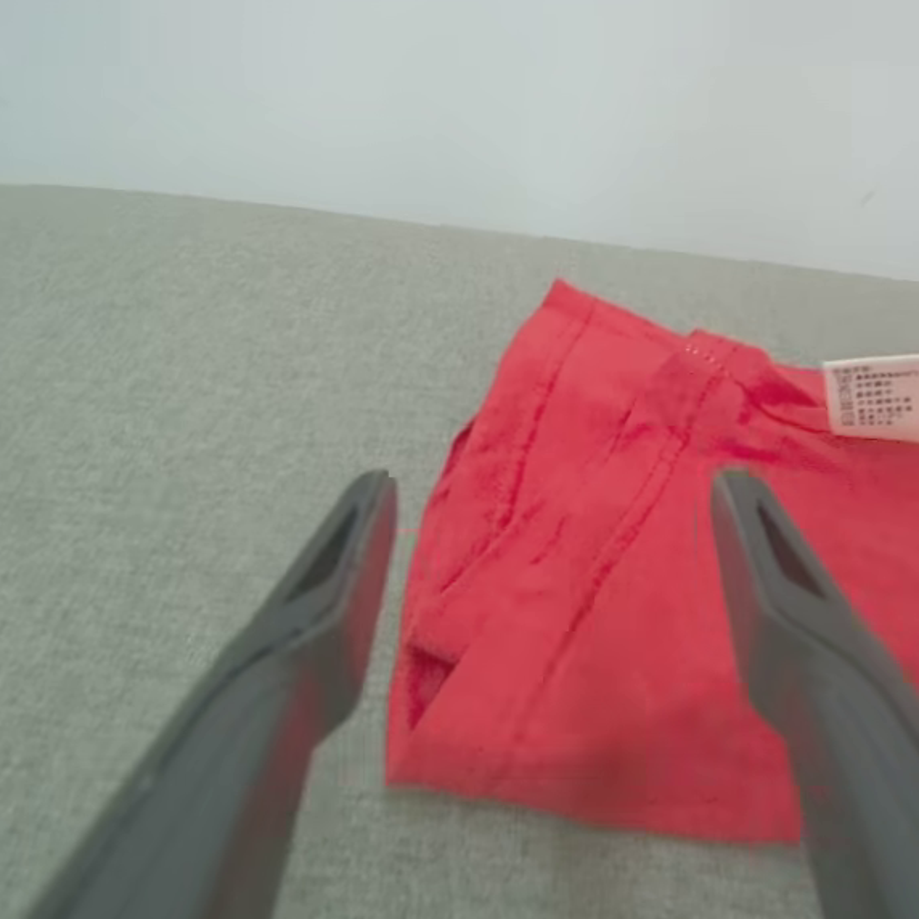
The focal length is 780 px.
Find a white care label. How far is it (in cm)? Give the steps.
Pixel: (882, 388)
Endpoints: (880, 357), (880, 437)
Size in pixels = 437 - 357 = 80 px
Real size ~ 2.2 cm
Distance from the camera = focal length * real size / size in pixels = 780 * 2.2 / 80 = 21.5 cm
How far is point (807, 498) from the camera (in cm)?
20.1
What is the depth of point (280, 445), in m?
0.228
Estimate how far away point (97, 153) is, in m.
0.516
